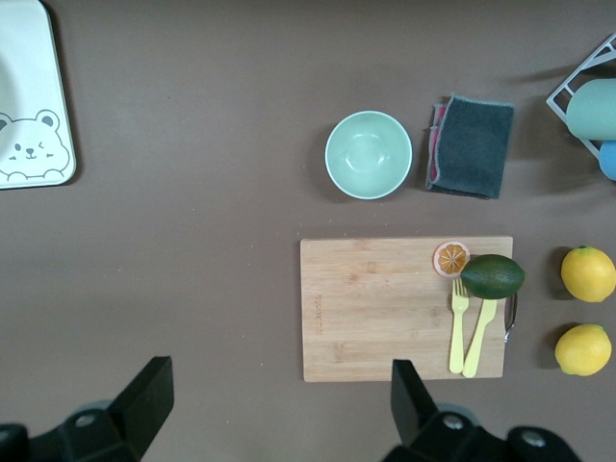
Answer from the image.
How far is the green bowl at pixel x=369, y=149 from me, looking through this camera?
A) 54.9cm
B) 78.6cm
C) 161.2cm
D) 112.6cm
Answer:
A
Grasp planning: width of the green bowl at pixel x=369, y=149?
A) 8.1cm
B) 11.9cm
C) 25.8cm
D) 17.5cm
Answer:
B
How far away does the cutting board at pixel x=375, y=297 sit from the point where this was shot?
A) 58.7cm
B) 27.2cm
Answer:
A
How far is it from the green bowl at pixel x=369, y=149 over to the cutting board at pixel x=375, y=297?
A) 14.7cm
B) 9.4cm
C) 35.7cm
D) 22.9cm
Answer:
D
